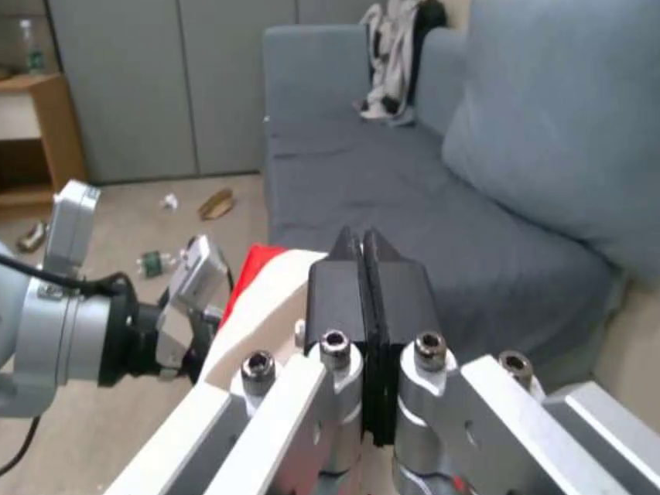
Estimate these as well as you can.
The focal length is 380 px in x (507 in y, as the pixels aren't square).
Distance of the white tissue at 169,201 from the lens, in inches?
68.4 in.
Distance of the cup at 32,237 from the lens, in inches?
57.0 in.
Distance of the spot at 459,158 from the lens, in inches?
42.4 in.
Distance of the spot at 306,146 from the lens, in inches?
51.3 in.
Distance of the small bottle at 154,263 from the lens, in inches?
50.9 in.
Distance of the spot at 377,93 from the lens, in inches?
64.5 in.
